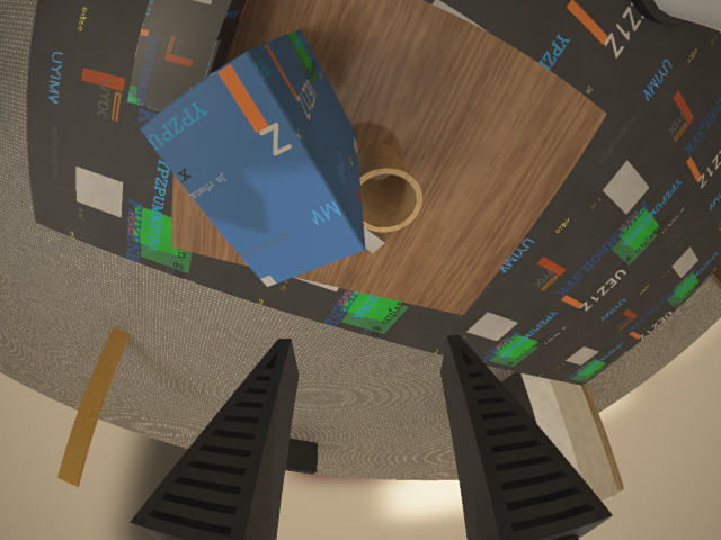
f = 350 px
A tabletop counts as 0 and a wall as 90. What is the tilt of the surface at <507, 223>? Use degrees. 0°
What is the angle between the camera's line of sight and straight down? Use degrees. 42°
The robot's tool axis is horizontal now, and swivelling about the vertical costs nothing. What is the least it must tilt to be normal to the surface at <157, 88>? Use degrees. 90°
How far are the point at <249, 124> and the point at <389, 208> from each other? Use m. 0.163 metres
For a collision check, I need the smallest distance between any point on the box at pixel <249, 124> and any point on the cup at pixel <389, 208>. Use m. 0.004 metres
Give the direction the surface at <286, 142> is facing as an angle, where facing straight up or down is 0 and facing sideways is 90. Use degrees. 0°
